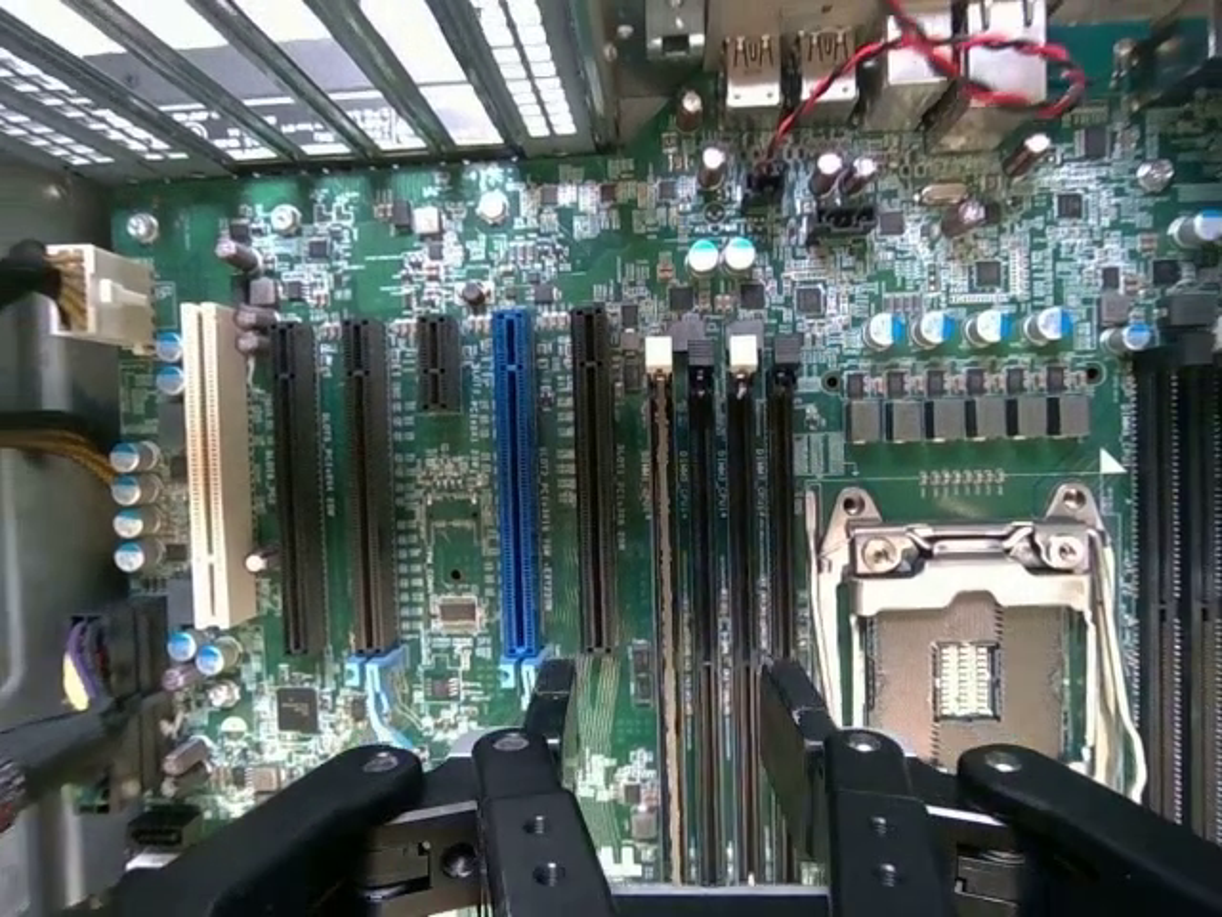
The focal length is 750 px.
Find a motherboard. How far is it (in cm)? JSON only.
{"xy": [659, 419], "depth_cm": 19.4}
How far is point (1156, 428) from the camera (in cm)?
18.7
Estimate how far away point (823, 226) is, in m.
0.187
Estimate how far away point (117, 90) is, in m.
0.160
